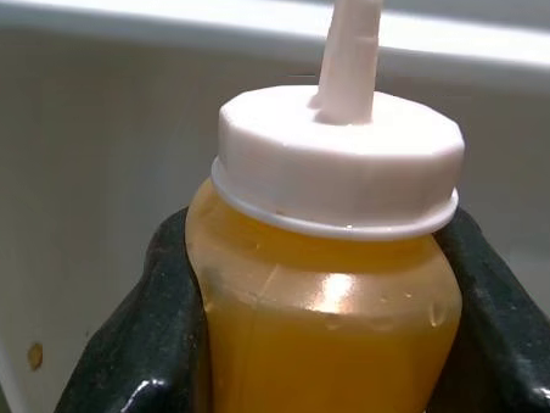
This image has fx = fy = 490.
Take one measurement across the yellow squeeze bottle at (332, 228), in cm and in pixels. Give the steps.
True size ≈ 3.5 cm
Edges: (186, 228), (437, 228)
Size in the image = 437 - 186 = 251 px
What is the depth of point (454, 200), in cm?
6.9
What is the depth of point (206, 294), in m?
0.06
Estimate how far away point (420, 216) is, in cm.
6.2
